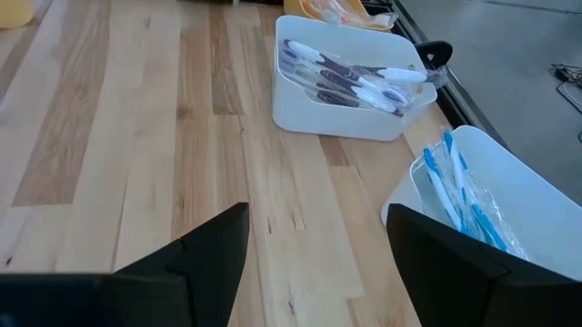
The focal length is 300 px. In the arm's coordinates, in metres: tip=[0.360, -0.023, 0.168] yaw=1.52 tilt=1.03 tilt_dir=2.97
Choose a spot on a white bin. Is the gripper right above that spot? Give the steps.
White bin: pixel (370, 48)
Spot straight below the gripper: (259, 315)
Offset right in the picture ~ 0.128 m
Offset up in the picture ~ 0.340 m
Picture right, in the arm's axes = (cos(yaw), sin(yaw)) = (cos(1.52), sin(1.52)) = (0.051, 0.999)
Picture up, in the arm's axes = (-sin(yaw), cos(yaw)) = (-0.999, 0.051)
Move = offset right * picture right + offset up * picture up = 0.128 * (0.051, 0.999) + 0.340 * (-0.999, 0.051) = (-0.333, 0.145) m
Goal = tip + move = (0.360, -0.023) + (-0.333, 0.145) = (0.027, 0.122) m
Distance to move = sqrt((-0.333)**2 + 0.145**2) = 0.363 m
Lined up (within 0.02 m)? 0.363 >= 0.02, so no
